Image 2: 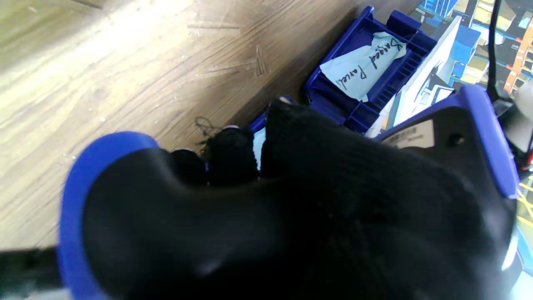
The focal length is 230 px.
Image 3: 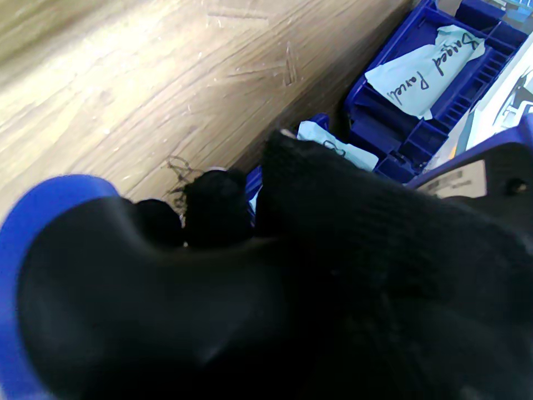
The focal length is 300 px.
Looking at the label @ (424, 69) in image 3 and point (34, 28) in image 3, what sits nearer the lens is point (34, 28) in image 3.
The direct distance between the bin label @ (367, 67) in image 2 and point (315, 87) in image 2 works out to ninety-one millimetres.
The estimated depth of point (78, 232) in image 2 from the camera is fifty-nine millimetres.
